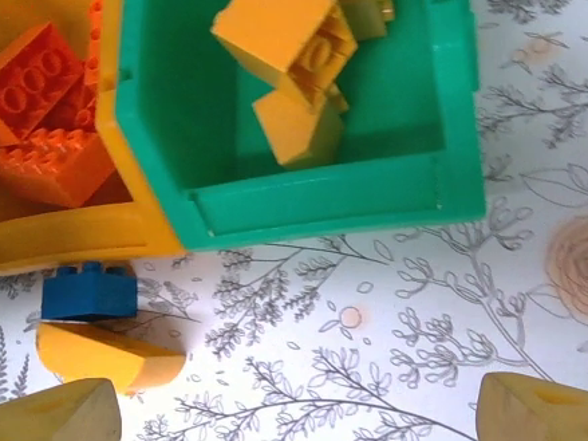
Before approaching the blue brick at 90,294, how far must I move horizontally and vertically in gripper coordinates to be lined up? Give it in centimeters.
Move 9.1 centimeters left and 6.5 centimeters down.

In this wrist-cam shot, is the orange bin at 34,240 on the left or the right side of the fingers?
Left, that's it.

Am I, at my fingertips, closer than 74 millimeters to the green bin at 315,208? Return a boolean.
false

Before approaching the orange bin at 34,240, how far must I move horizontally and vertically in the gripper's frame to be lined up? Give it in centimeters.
The gripper should go 12.0 centimeters left and 4.7 centimeters down.

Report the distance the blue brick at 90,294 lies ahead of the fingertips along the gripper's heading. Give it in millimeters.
It's 126 millimeters.

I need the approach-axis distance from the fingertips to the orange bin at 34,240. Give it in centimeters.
About 14.3 centimeters, forward only.

